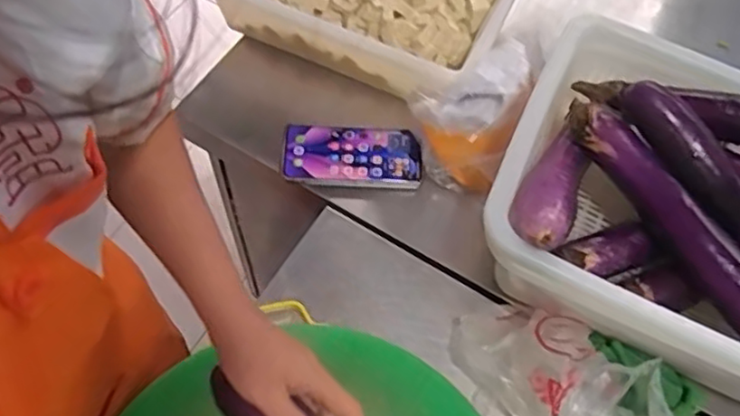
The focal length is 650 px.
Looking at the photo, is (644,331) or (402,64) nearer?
(644,331)

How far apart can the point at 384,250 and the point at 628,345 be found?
10.28 inches

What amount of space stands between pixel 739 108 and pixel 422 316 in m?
0.386

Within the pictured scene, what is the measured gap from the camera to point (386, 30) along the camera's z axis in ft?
2.638

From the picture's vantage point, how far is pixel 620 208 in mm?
700

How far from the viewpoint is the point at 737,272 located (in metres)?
0.585

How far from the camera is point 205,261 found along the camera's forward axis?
18.83 inches

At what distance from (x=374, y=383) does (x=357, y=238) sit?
175 mm

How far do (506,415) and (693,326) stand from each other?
190 mm

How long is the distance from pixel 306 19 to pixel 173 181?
0.351m

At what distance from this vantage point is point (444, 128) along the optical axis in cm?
70.0

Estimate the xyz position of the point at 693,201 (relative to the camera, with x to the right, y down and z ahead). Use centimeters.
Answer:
(30.8, -0.6, 61.4)

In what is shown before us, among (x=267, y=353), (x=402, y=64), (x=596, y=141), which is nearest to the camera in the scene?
(x=267, y=353)

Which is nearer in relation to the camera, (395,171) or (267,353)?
(267,353)

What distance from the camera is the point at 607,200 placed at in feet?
2.322

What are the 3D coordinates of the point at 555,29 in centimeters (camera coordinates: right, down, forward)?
(26.6, -25.5, 92.3)

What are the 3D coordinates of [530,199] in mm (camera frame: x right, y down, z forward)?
(139, -7, 561)

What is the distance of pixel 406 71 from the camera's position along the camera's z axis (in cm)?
72.1

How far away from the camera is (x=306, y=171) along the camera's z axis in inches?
29.13

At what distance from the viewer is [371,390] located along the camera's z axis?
1.908 feet

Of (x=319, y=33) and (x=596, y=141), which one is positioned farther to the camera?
(x=319, y=33)

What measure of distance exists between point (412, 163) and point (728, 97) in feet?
1.097

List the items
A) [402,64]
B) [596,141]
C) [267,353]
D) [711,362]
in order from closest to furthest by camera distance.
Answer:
[267,353] → [711,362] → [596,141] → [402,64]
